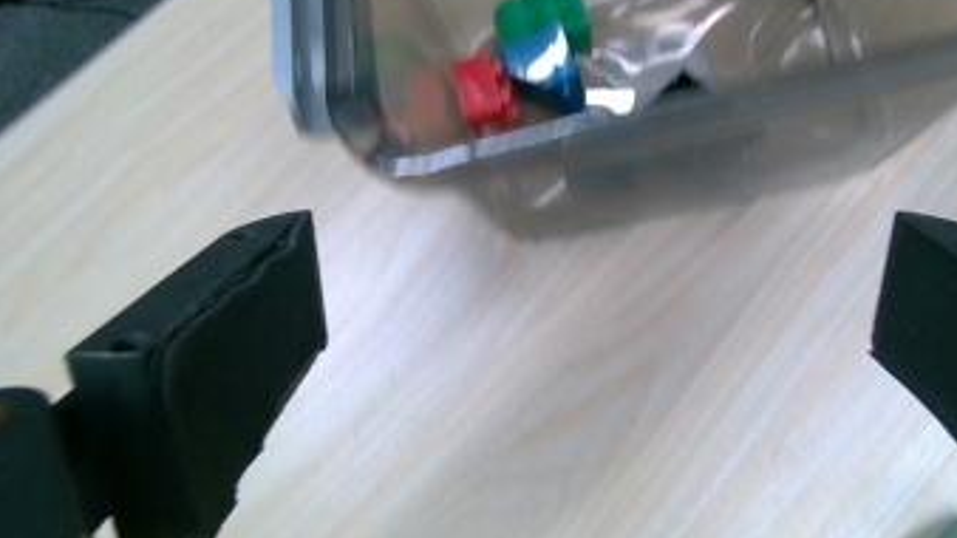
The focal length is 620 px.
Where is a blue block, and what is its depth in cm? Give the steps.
Position in the image: (539, 58)
Edge pixels: (519, 86), (576, 63)
Size in pixels = √((576 - 519)² + (86 - 63)²) = 61 px
Real size ≈ 2.9 cm
Distance = focal length · real size / size in pixels = 620 · 2.9 / 61 = 29.5 cm
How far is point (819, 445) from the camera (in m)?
0.24
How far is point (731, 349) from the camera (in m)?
0.26
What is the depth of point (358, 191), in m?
0.32
